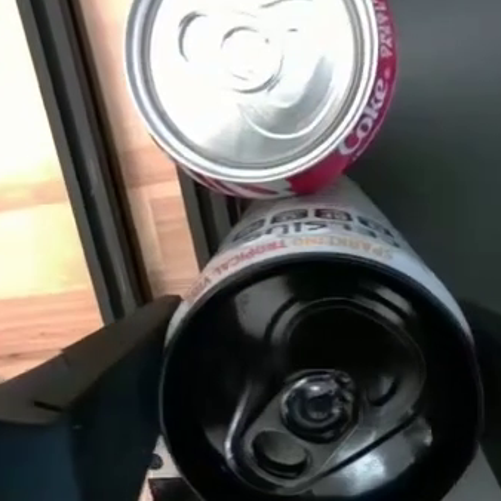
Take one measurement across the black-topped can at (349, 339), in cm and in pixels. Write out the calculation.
Real size: about 5.1 cm
Opposite edges: (167, 341), (471, 338)
Size in the image = sqrt((471 - 167)^2 + (341 - 338)^2) = 304 px
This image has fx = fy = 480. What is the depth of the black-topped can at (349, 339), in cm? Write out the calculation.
Distance from the camera = focal length * real size / size in the image = 480 * 5.1 / 304 = 8.1 cm
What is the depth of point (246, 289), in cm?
8.1
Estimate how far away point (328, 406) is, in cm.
8.1
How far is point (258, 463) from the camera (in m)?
0.085
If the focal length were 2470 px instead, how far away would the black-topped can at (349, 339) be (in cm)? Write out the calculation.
Distance from the camera = focal length * real size / size in the image = 2470 * 5.1 / 304 = 41.4 cm
